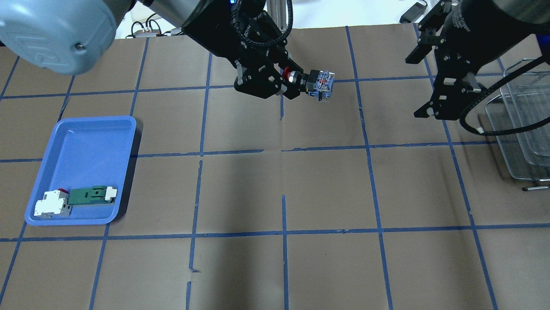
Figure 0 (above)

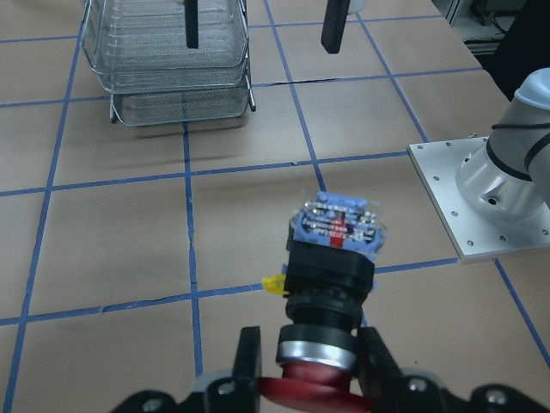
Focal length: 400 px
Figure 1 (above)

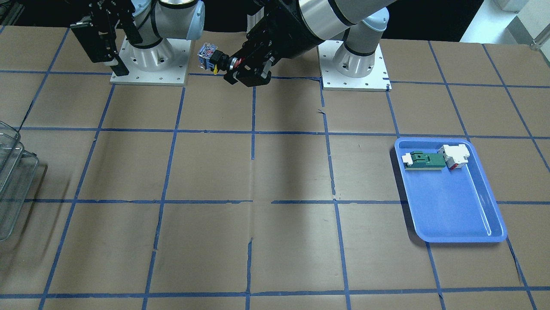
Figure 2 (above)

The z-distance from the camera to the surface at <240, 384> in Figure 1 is 11.5 centimetres.
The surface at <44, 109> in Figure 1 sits 80.7 centimetres from the camera.
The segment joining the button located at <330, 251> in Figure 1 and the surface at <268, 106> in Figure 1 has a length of 73.0 centimetres.
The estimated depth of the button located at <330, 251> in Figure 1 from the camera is 15.8 centimetres.
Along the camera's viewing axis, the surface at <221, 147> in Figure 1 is 77.5 centimetres out.
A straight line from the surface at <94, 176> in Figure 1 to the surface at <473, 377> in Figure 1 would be 68.7 centimetres long.
